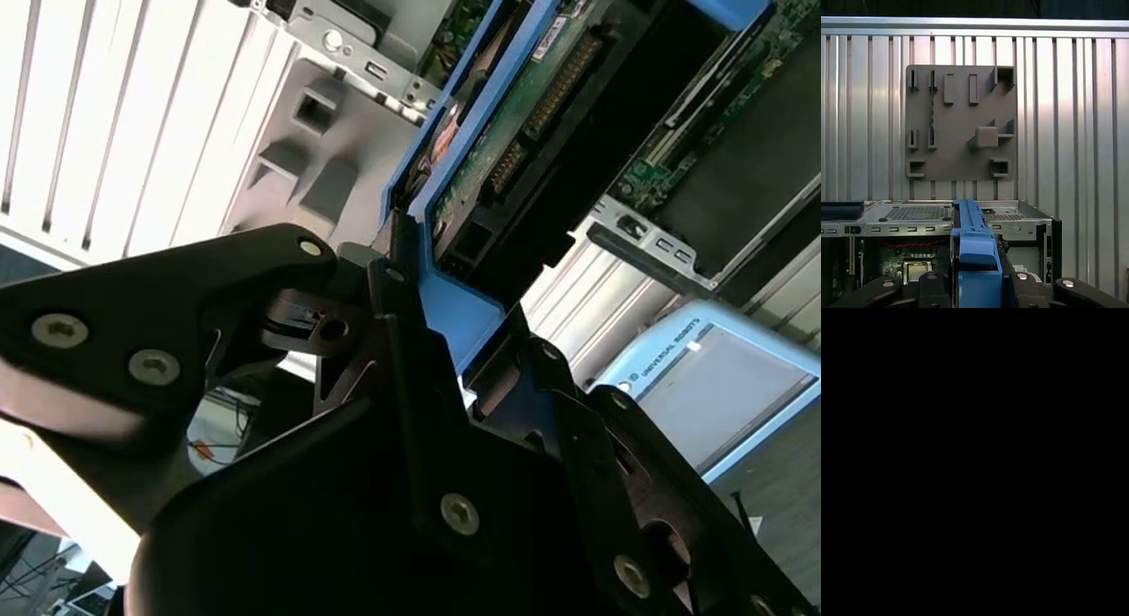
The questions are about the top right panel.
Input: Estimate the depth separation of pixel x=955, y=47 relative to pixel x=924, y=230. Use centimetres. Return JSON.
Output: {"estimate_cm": 18.0}
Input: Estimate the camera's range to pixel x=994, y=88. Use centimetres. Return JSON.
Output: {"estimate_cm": 47.3}
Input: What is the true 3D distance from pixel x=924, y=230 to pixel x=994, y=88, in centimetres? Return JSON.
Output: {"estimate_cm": 28.9}
